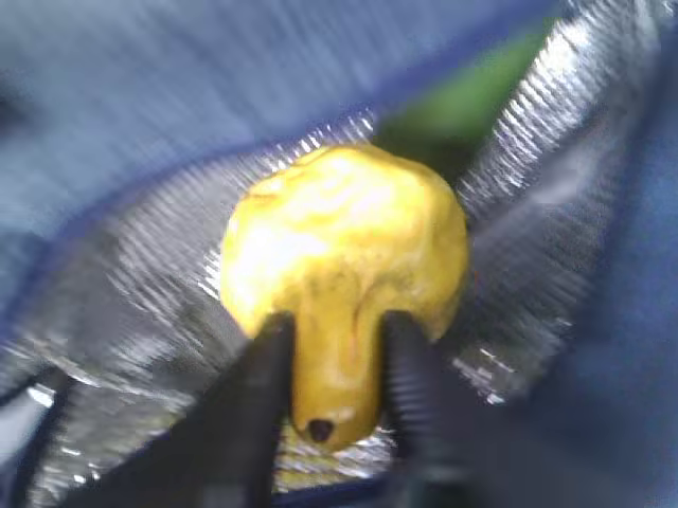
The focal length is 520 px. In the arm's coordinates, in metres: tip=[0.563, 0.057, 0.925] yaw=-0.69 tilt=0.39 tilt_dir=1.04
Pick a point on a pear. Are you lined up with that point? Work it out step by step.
Pear: at (344, 255)
Where the gripper would land: (336, 343)
Gap right in the picture: about 0.002 m
Gap up in the picture: about 0.021 m
Picture right, in the arm's axes = (cos(yaw), sin(yaw)) = (cos(-0.69), sin(-0.69)) = (0.771, -0.637)
Picture up, in the arm's axes = (-sin(yaw), cos(yaw)) = (0.637, 0.771)
Move = gap right * picture right + gap up * picture up = 0.002 * (0.771, -0.637) + 0.021 * (0.637, 0.771) = (0.015, 0.015) m
New position = tip + move = (0.563, 0.057) + (0.015, 0.015) = (0.578, 0.072) m
Distance to move = sqrt(0.015^2 + 0.015^2) = 0.021 m
Lined up (within 0.02 m)? 0.021 >= 0.02, so no
